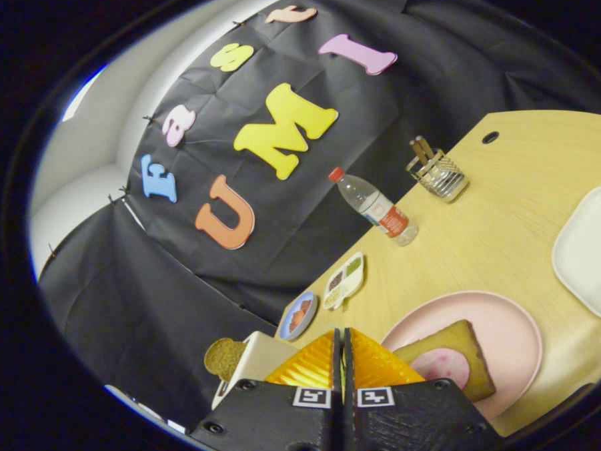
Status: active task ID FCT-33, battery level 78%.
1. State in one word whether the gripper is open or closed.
Closed
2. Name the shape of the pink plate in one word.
Round
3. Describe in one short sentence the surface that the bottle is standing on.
It is standing on a light wooden table.
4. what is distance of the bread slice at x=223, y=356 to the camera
approx. 25.4 cm
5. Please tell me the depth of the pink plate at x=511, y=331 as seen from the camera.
approx. 9.8 cm
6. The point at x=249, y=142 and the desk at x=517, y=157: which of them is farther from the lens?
the point at x=249, y=142
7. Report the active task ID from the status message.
FCT-33
